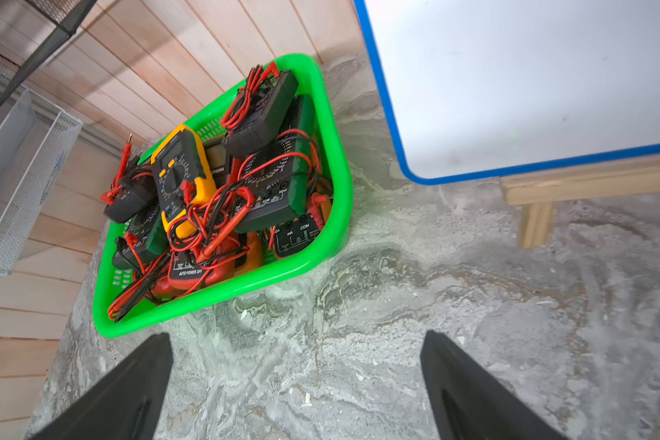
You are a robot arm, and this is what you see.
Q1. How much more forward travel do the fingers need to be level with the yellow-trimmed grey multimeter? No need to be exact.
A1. 26 centimeters

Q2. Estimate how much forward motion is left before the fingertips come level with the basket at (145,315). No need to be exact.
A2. 15 centimeters

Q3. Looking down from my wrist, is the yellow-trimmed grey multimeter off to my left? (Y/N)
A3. Y

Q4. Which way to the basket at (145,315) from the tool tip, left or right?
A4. left

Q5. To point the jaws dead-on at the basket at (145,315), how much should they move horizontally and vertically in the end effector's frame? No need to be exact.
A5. left: 17 centimeters, down: 16 centimeters

